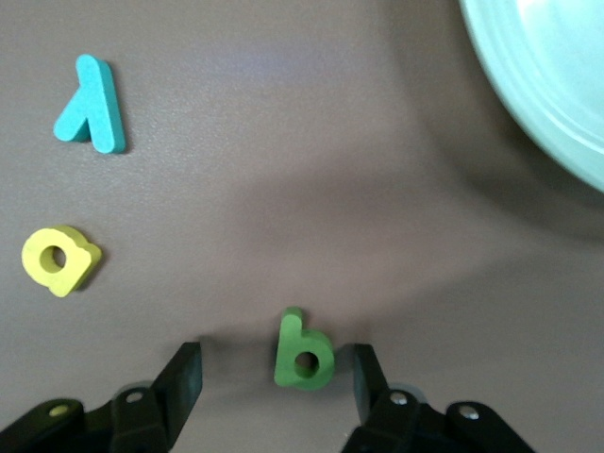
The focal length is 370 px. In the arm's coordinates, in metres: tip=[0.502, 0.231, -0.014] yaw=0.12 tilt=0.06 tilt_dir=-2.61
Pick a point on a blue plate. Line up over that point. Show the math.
Blue plate: at (540, 47)
Where the gripper would land: (280, 360)
Error right in the picture ≈ 0.093 m
Error up in the picture ≈ 0.124 m
Picture right, in the arm's axes = (cos(yaw), sin(yaw)) = (cos(0.12), sin(0.12)) = (0.993, 0.120)
Picture up, in the arm's axes = (-sin(yaw), cos(yaw)) = (-0.120, 0.993)
Move = error right × picture right + error up × picture up = 0.093 × (0.993, 0.120) + 0.124 × (-0.120, 0.993) = (0.077, 0.134) m
New position = tip + move = (0.502, 0.231) + (0.077, 0.134) = (0.579, 0.365) m
Distance to move = √(0.077² + 0.134²) = 0.155 m
Lined up before the move (within 0.02 m)? 0.155 ≥ 0.02, so no
